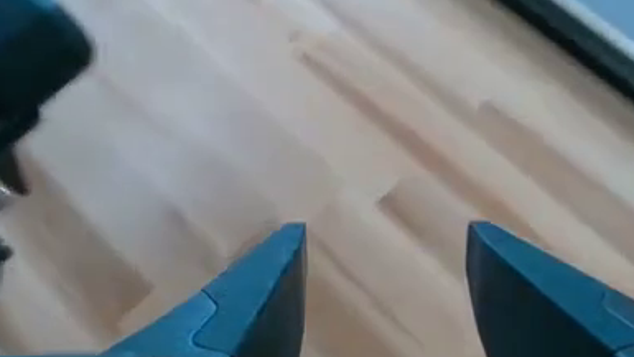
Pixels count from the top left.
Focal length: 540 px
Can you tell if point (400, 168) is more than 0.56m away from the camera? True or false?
false

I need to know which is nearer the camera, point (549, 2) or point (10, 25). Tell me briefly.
Looks like point (10, 25).

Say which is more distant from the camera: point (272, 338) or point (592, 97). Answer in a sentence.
Point (592, 97) is the farther one.

